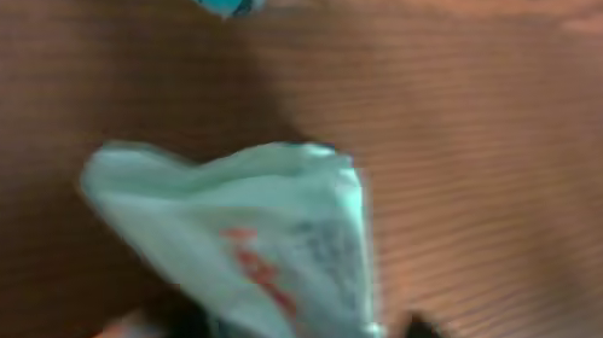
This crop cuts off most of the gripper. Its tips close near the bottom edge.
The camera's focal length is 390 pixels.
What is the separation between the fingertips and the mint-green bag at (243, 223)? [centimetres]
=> ~2.9 cm.
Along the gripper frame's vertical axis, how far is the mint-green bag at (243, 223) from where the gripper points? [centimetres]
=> 2.5 cm up.
